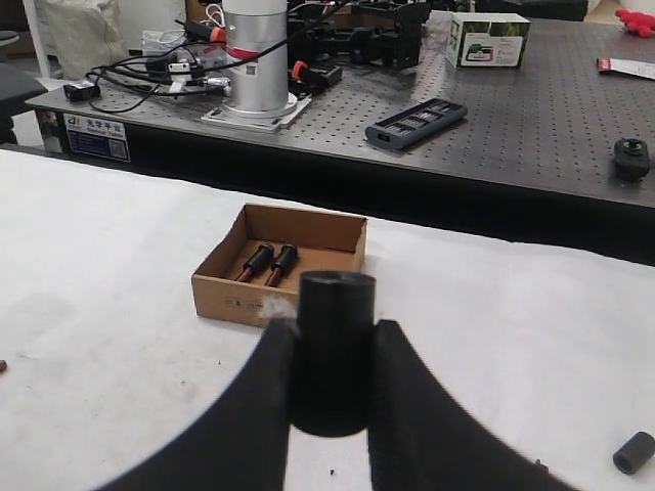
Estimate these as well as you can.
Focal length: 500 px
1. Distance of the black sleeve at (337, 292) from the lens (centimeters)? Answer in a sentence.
From where the picture was taken, the black sleeve at (337, 292) is about 10.9 cm away.
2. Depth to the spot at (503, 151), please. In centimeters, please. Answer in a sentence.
The camera sees the spot at (503, 151) at a depth of 72.4 cm.
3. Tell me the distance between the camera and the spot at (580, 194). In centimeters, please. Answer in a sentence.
The distance from the camera to the spot at (580, 194) comes out to 62.3 cm.
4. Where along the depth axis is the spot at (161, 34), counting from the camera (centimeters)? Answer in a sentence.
The spot at (161, 34) appears at a camera distance of 109.9 cm.
